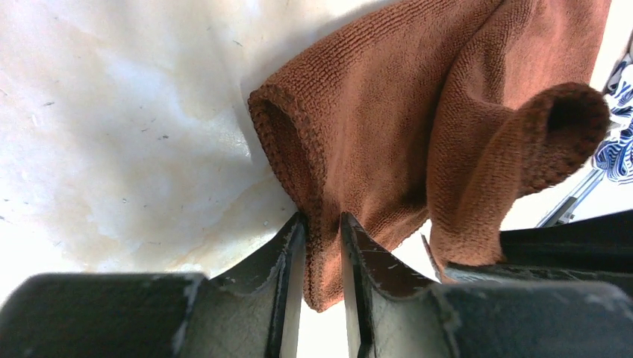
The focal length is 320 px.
Relative to my gripper, is the brown towel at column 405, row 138 on the left or the right? Answer: right
How far forward, along the gripper's axis, is the brown towel from the tips of the jaws? In centimeters, please. Answer: 4.0
